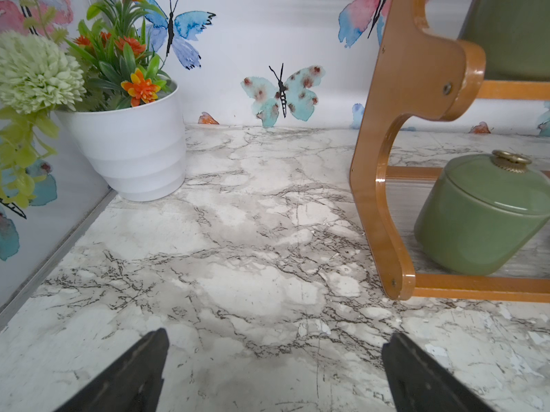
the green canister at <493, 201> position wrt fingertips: Right: 15.3 centimetres / up: 2.1 centimetres / forward: 8.4 centimetres
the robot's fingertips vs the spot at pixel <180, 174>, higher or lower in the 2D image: Lower
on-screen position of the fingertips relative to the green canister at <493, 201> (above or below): Below
